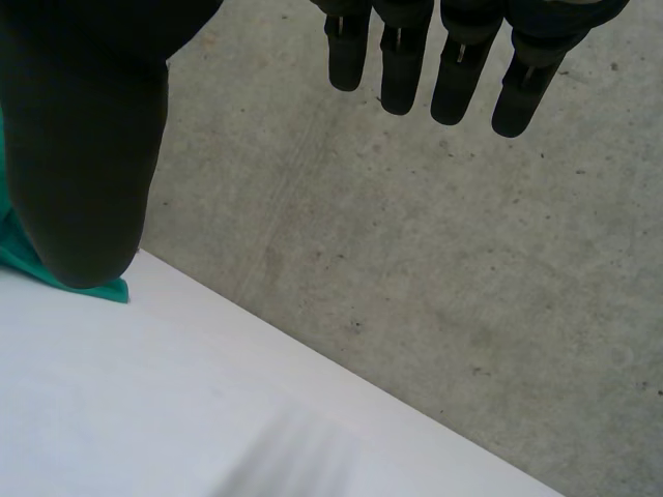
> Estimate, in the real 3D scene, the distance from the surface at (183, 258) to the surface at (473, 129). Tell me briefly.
A string stretched from the surface at (183, 258) to the surface at (473, 129) would measure 55.3 centimetres.
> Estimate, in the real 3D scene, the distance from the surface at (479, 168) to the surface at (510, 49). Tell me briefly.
A string stretched from the surface at (479, 168) to the surface at (510, 49) would measure 18.1 centimetres.
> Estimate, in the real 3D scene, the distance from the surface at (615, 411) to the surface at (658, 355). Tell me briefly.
A string stretched from the surface at (615, 411) to the surface at (658, 355) would measure 10.2 centimetres.
